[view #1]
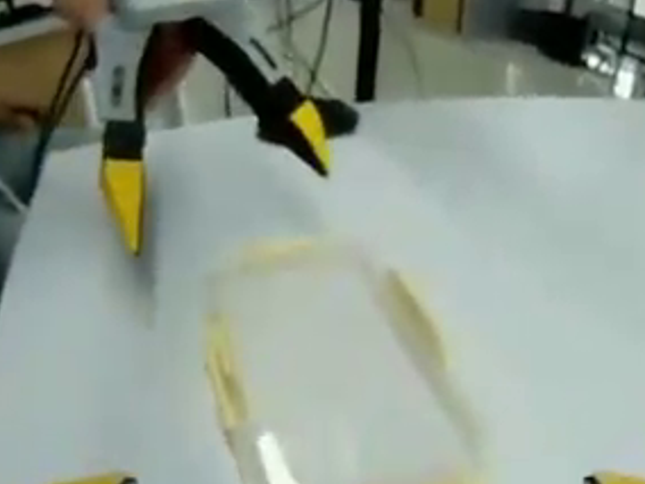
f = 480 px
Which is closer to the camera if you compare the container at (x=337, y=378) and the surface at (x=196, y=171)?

container at (x=337, y=378)

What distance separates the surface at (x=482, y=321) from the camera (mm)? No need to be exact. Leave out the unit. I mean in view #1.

265

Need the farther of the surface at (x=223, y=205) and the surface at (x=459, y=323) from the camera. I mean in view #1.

surface at (x=223, y=205)

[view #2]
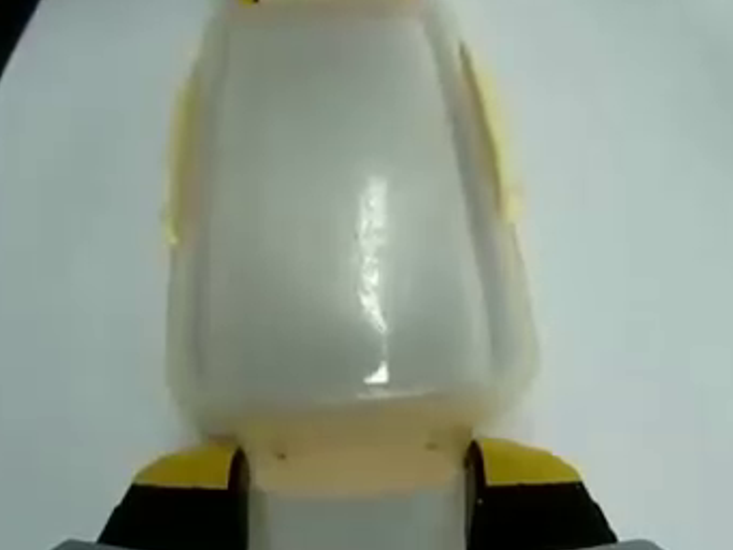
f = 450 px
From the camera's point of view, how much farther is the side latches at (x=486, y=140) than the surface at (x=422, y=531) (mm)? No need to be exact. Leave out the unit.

39

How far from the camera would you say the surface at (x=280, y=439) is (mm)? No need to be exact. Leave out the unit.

120

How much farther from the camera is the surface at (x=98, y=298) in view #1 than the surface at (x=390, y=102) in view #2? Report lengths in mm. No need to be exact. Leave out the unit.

110

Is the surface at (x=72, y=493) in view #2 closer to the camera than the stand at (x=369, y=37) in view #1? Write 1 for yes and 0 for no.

1

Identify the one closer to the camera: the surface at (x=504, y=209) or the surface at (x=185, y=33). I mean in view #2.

surface at (x=504, y=209)

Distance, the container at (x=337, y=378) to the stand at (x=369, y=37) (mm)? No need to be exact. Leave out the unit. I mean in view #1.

667

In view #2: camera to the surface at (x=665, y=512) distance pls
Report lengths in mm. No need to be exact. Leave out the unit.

119

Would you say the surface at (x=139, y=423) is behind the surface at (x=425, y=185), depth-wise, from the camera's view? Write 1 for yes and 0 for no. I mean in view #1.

0

